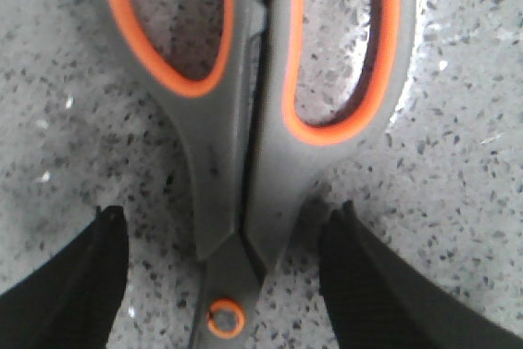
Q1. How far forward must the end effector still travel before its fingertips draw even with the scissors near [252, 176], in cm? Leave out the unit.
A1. 0.8

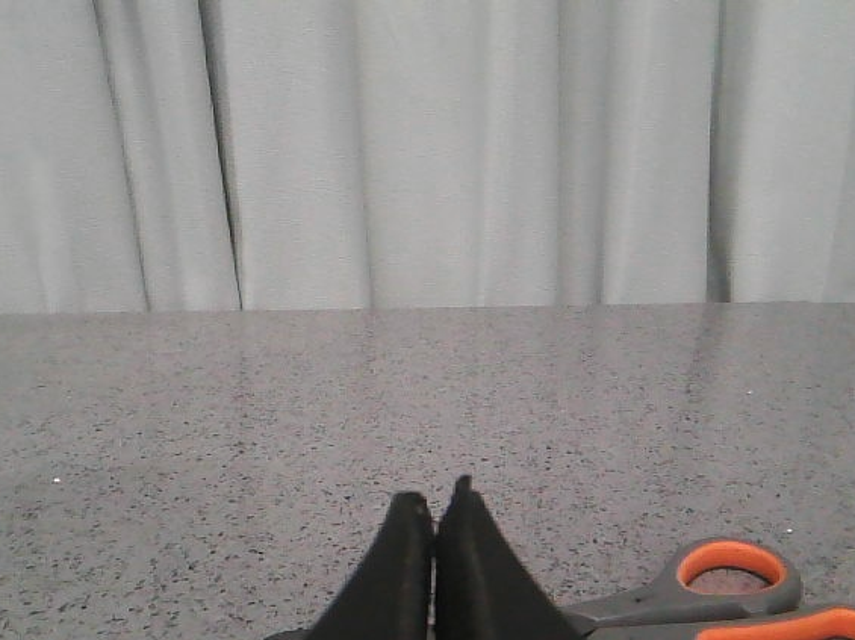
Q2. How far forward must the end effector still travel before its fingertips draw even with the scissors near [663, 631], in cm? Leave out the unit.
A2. 9.4

